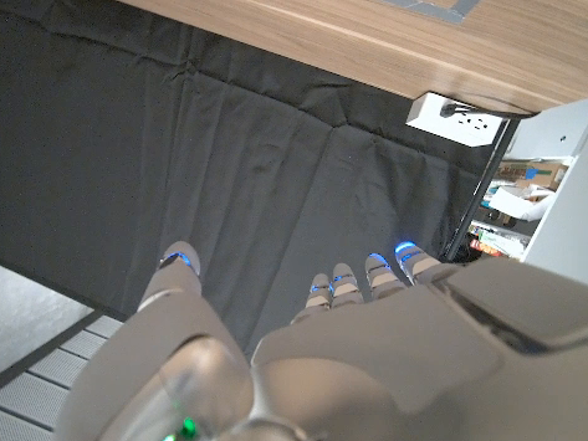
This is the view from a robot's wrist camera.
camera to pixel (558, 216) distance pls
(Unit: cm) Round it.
Looks like 146 centimetres.

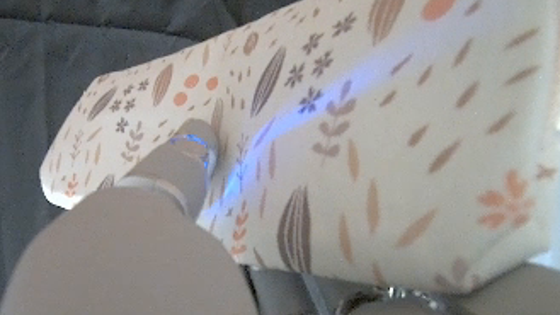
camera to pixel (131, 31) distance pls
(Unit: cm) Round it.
Looks like 59 centimetres.

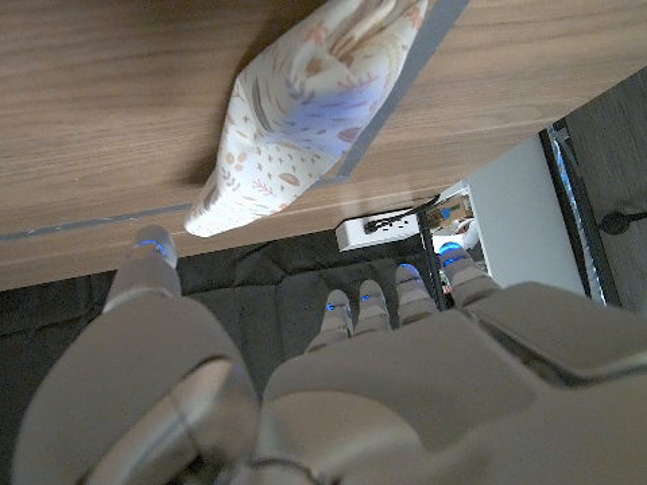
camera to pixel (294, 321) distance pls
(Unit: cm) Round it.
Looks like 68 centimetres.

